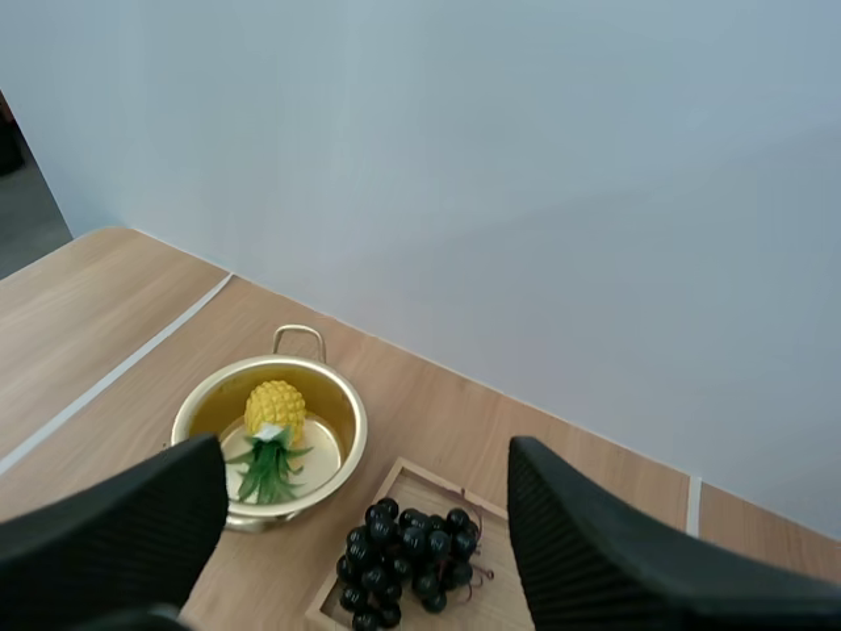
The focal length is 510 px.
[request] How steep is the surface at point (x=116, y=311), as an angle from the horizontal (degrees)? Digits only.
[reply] 0
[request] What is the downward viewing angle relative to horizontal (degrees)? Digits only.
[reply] 44
